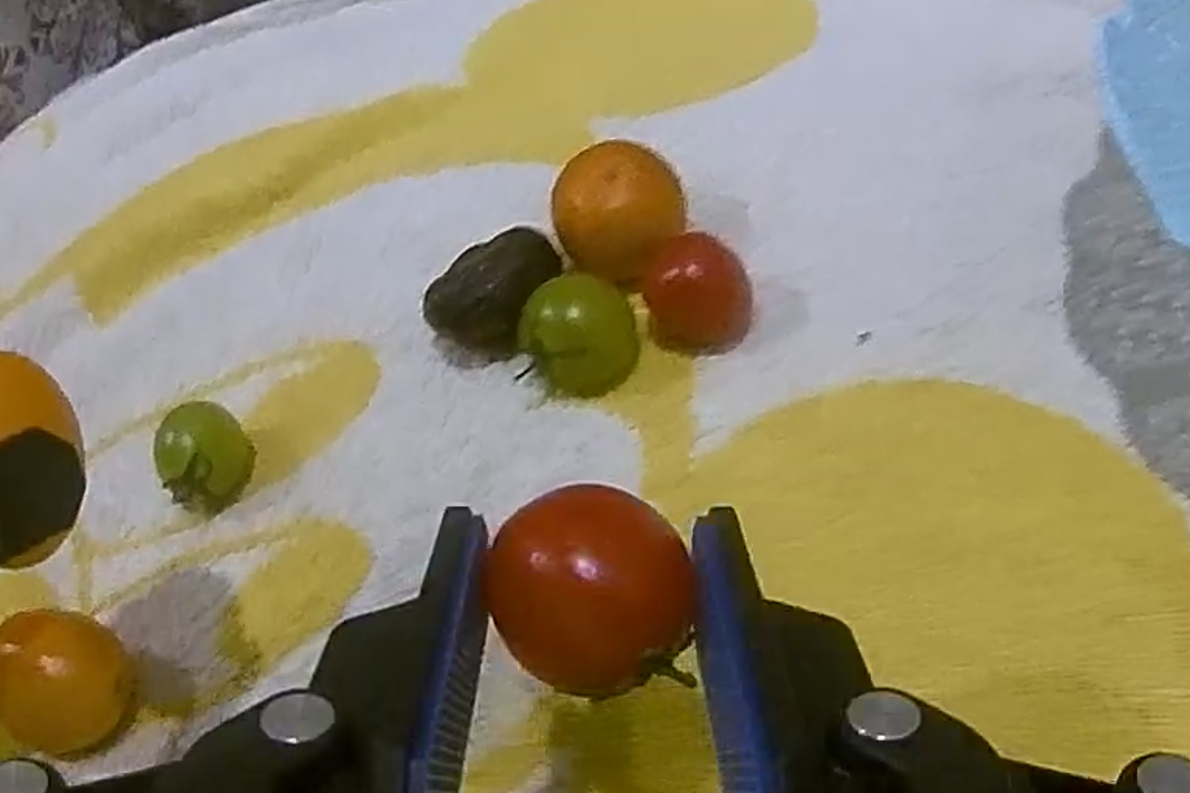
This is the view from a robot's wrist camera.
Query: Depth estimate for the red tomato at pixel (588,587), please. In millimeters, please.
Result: 112 mm
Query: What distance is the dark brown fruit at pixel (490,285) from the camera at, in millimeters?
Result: 252 mm
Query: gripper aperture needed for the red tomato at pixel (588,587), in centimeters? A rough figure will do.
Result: 3 cm
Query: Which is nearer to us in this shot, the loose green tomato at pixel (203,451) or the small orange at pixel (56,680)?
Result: the small orange
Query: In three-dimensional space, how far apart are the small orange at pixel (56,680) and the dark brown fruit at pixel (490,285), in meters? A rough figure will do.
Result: 0.15 m
